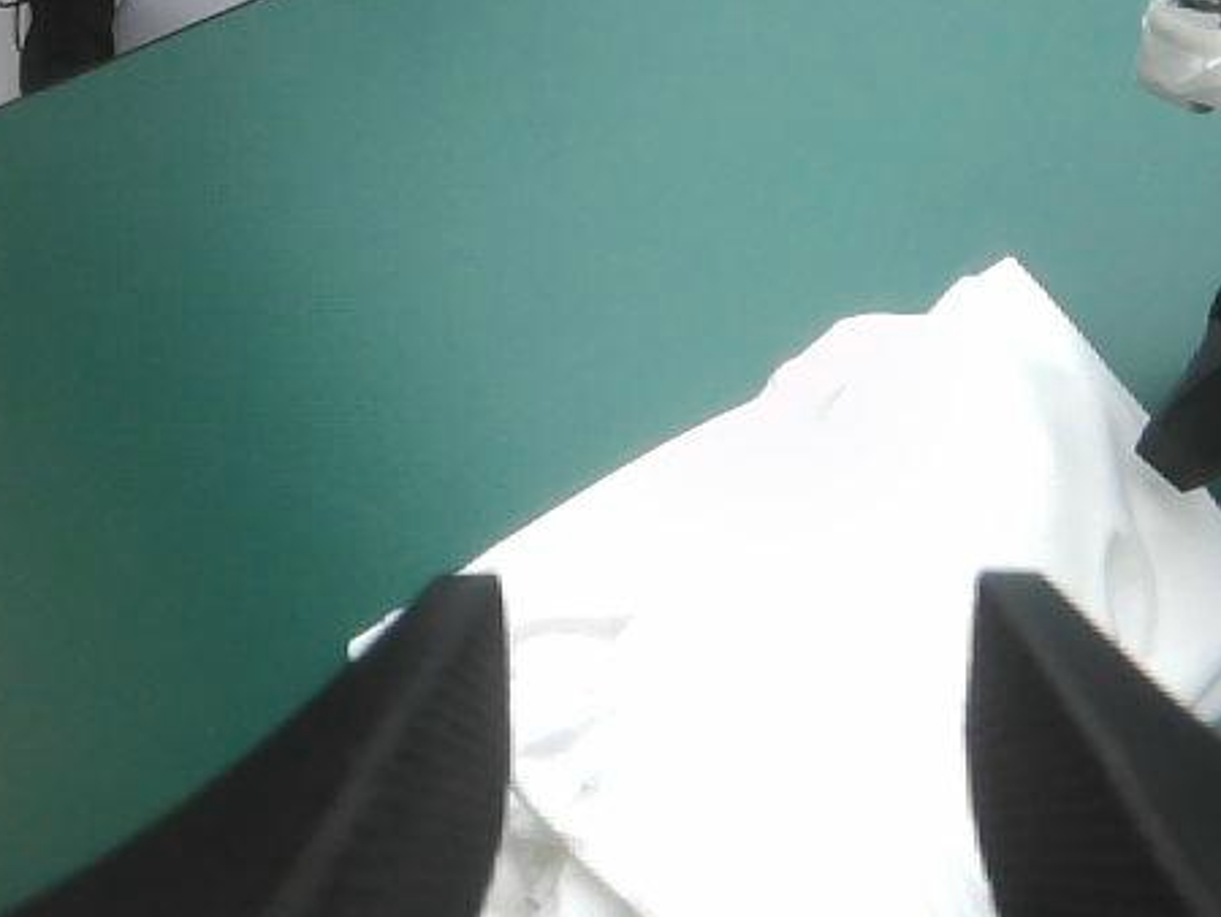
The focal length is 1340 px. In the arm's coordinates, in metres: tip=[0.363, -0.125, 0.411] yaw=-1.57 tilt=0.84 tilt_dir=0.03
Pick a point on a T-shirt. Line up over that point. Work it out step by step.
T-shirt: at (907, 622)
Spot straight below the gripper: (783, 910)
Offset right in the picture: about 0.045 m
Offset up in the picture: about 0.086 m
Picture right, in the arm's axes = (cos(yaw), sin(yaw)) = (cos(-1.57), sin(-1.57)) = (0.001, -1.000)
Picture up, in the arm's axes = (-sin(yaw), cos(yaw)) = (1.000, 0.001)
Move = offset right * picture right + offset up * picture up = 0.045 * (0.001, -1.000) + 0.086 * (1.000, 0.001) = (0.086, -0.045) m
New position = tip + move = (0.363, -0.125) + (0.086, -0.045) = (0.449, -0.170) m
Distance to move = sqrt(0.086^2 + (-0.045)^2) = 0.097 m
Lined up before the move (within 0.02 m)? 0.097 >= 0.02, so no
